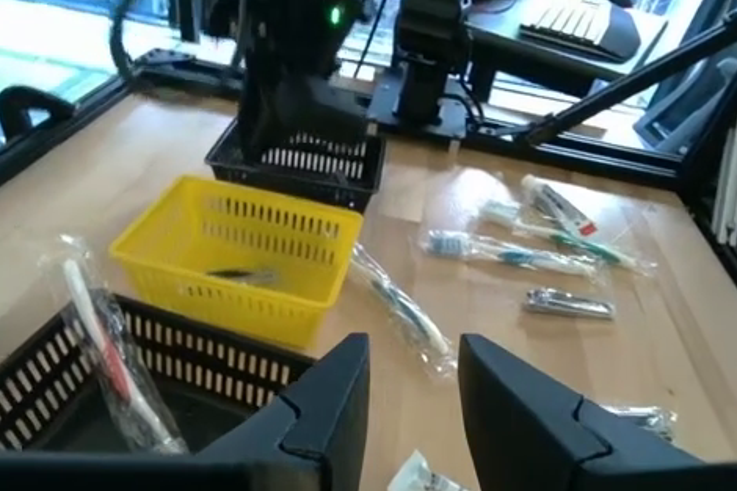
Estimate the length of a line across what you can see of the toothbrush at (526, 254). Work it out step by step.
True span ≈ 15.5 cm
Endpoints: (427, 241), (584, 262)
Span in the image = √((584 - 427)² + (262 - 241)²) = 158 px
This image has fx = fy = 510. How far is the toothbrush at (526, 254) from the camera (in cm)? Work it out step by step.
Depth = focal length · true span / span in the image = 510 · 15.5 / 158 = 50.0 cm
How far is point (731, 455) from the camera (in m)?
0.349
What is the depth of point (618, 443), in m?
0.061
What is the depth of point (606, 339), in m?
0.421
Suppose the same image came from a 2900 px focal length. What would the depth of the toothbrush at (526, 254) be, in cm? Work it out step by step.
Depth = focal length · true span / span in the image = 2900 · 15.5 / 158 = 284.5 cm
